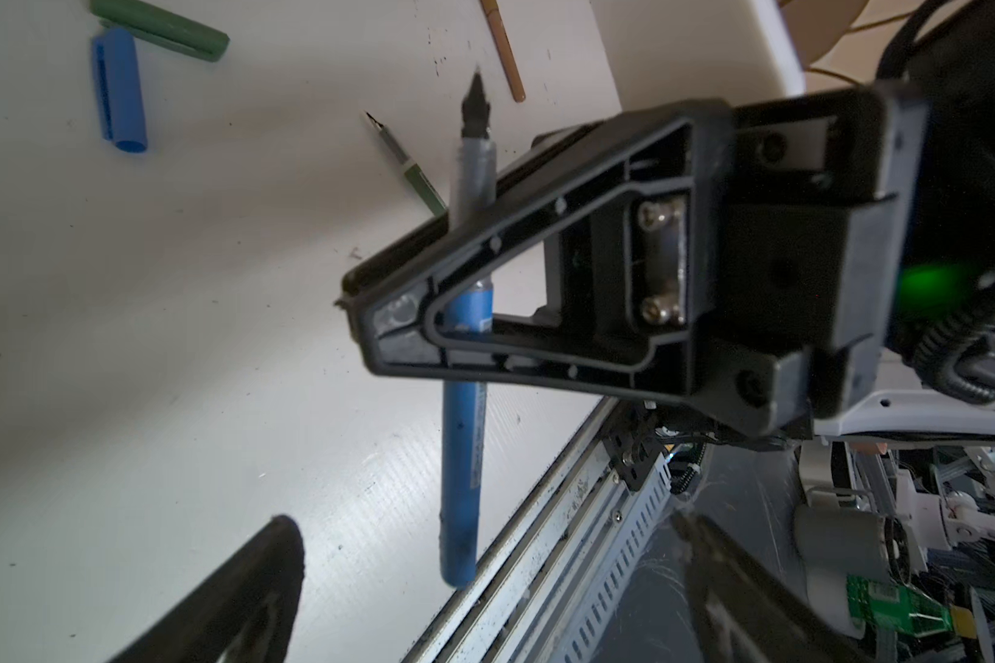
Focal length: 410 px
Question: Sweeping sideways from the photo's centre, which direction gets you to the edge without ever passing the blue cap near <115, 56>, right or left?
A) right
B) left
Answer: A

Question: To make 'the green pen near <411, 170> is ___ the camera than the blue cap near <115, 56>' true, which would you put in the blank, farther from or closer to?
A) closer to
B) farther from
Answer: B

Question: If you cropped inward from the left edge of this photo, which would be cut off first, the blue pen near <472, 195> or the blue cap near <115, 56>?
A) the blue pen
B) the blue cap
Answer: B

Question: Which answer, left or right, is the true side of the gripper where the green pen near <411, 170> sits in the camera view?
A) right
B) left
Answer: B

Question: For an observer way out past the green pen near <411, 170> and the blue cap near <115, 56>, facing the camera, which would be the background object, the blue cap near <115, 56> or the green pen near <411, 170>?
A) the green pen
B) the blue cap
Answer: B

